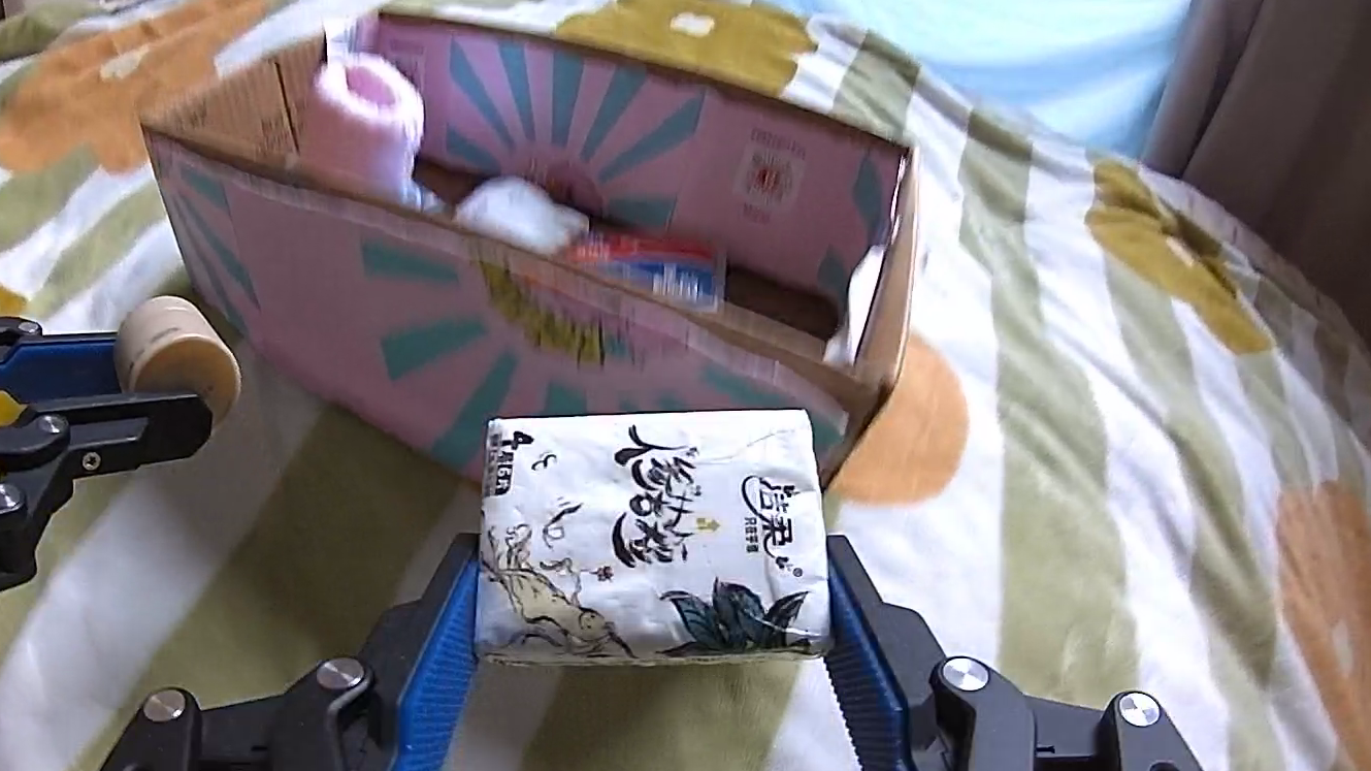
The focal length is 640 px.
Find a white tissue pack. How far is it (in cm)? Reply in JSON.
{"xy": [673, 534], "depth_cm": 10.5}
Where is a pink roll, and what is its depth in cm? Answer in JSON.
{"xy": [363, 124], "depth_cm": 24.4}
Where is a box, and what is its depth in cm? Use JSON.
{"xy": [426, 324], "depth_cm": 18.7}
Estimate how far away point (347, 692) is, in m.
0.070
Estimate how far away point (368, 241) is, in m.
0.172
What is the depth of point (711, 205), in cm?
29.9
